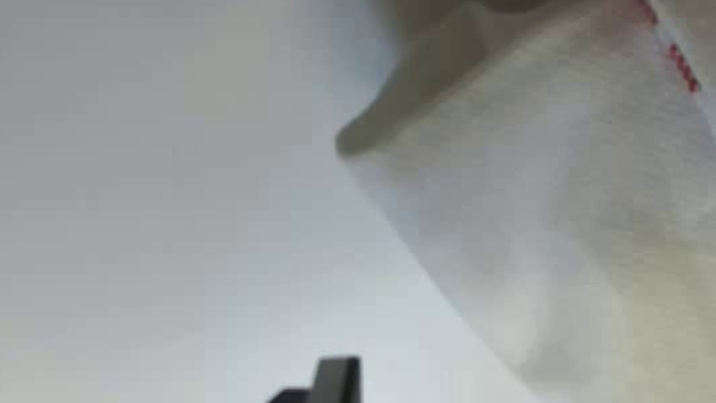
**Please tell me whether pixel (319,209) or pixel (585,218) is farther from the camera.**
pixel (319,209)

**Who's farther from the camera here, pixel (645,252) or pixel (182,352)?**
pixel (182,352)

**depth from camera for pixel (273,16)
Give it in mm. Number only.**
211

